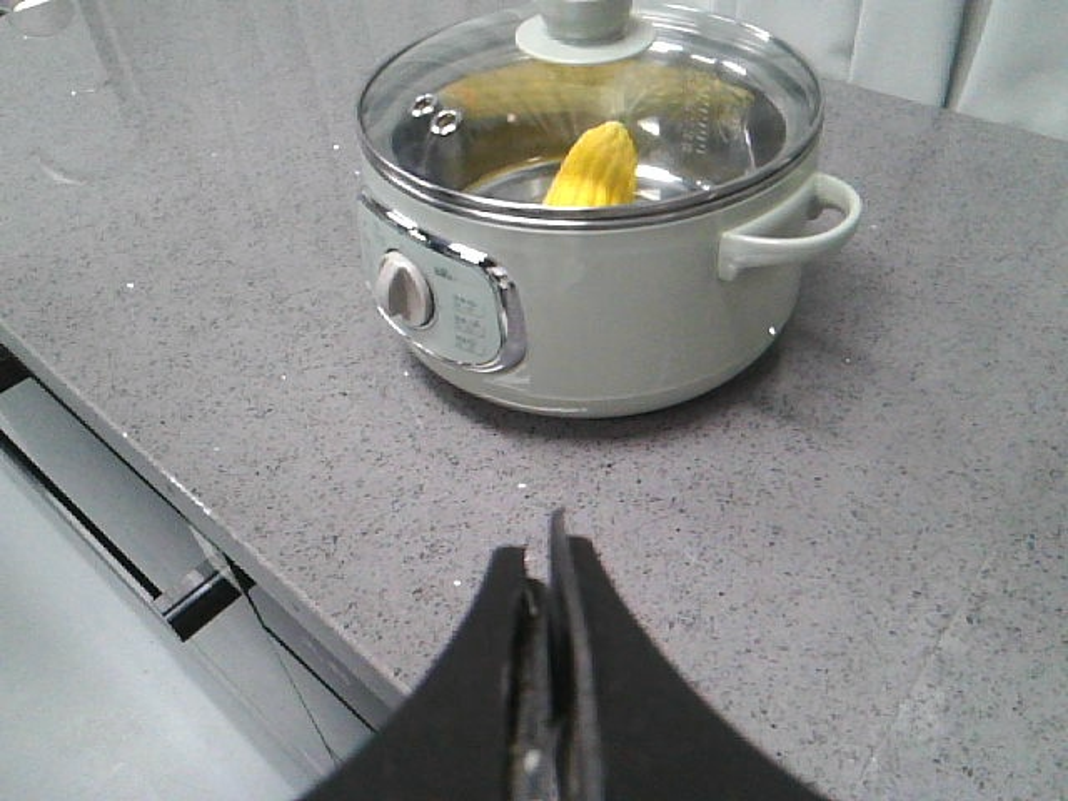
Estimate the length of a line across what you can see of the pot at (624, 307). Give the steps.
True span ≈ 23.5 cm
Edge pixels: (360, 214), (861, 200)
Apparent span = √((861 − 360)² + (214 − 200)²) = 501 px
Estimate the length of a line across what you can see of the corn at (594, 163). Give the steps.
True span ≈ 4.3 cm
Edge pixels: (563, 163), (636, 163)
Apparent span = 636 − 563 = 73 px
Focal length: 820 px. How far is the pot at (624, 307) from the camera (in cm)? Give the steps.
Depth = focal length × true span / apparent span = 820 × 23.5 / 501 = 38.5 cm
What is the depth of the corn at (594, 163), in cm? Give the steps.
Depth = focal length × true span / apparent span = 820 × 4.3 / 73 = 48.3 cm
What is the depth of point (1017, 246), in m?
0.546
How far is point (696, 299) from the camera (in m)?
0.377
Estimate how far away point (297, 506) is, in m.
0.416
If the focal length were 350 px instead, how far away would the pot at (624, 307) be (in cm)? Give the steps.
Depth = focal length × true span / apparent span = 350 × 23.5 / 501 = 16.4 cm
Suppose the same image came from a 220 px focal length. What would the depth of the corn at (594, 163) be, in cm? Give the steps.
Depth = focal length × true span / apparent span = 220 × 4.3 / 73 = 13.0 cm
